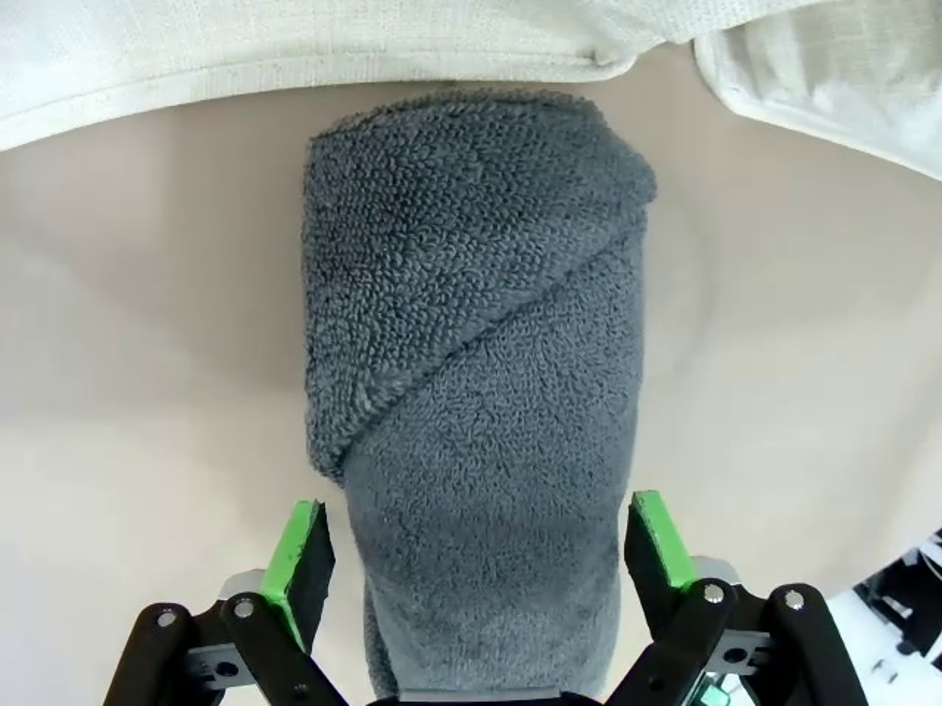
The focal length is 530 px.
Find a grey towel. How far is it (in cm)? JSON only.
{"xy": [471, 399], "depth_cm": 10.9}
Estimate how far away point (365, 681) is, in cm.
21.1
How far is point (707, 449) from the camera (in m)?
0.217
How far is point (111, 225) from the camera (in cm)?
13.3
